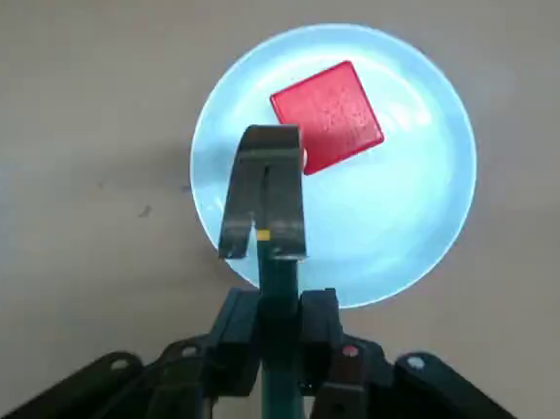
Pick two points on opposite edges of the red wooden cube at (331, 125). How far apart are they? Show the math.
Real span ≈ 5.0 cm
Edge pixels: (309, 77), (346, 158)
Span in the image = √((346 − 309)² + (158 − 77)²) = 89 px
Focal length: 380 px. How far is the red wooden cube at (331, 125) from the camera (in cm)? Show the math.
Distance = focal length × real span ÷ span in the image = 380 × 5.0 ÷ 89 = 21.3 cm
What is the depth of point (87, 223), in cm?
27.1
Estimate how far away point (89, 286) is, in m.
0.277
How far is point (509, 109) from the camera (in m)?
0.255
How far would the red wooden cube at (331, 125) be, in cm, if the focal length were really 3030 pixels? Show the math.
Distance = focal length × real span ÷ span in the image = 3030 × 5.0 ÷ 89 = 170.2 cm
